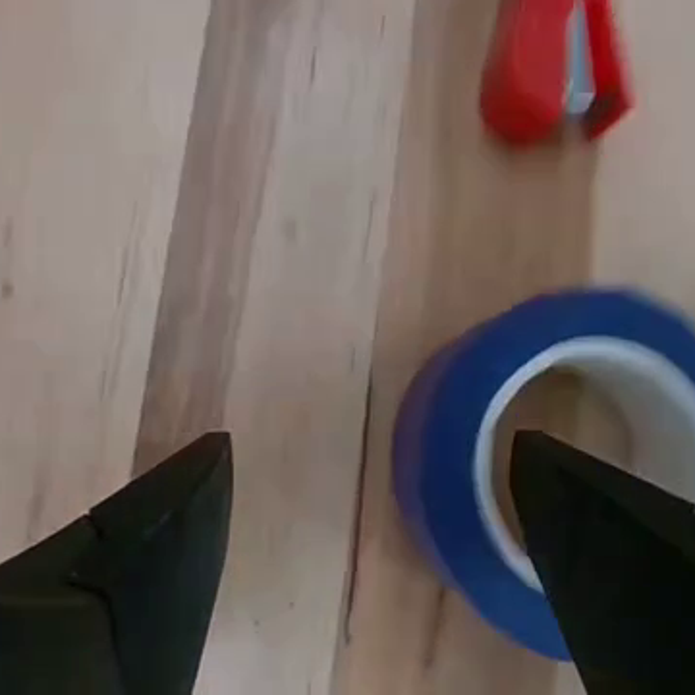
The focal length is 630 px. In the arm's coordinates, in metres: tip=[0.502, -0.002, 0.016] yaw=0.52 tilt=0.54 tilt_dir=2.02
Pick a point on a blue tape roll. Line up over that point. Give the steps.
Blue tape roll: pixel (605, 334)
Where the gripper would land: (370, 454)
Offset right in the image ~ 0.038 m
Offset up in the image ~ 0.020 m
Image right, in the arm's axes = (cos(yaw), sin(yaw)) = (cos(0.52), sin(0.52)) = (0.868, 0.497)
Image up, in the arm's axes = (-sin(yaw), cos(yaw)) = (-0.497, 0.868)
Move = offset right * image right + offset up * image up = 0.038 * (0.868, 0.497) + 0.020 * (-0.497, 0.868) = (0.023, 0.036) m
Target = tip + move = (0.502, -0.002) + (0.023, 0.036) = (0.525, 0.034) m
Length of the move = sqrt(0.023**2 + 0.036**2) = 0.043 m
Already lined up (within 0.02 m)? 0.043 >= 0.02, so no
